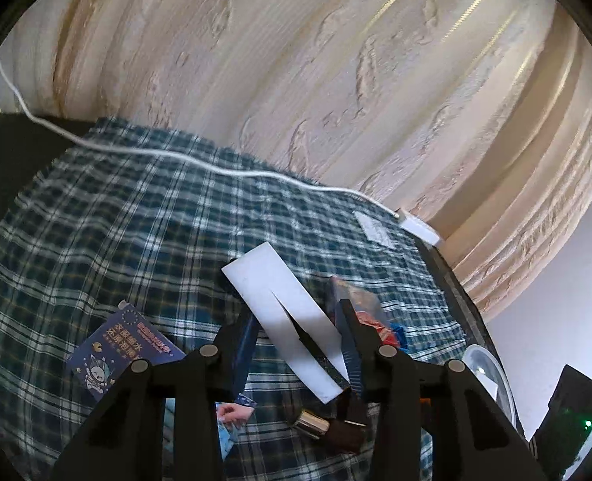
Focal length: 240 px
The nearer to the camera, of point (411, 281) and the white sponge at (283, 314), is the white sponge at (283, 314).
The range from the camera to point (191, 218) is 22.6cm.
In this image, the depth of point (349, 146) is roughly 39.1cm.
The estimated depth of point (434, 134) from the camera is 36.6cm.
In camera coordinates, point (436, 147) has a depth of 39.6cm.
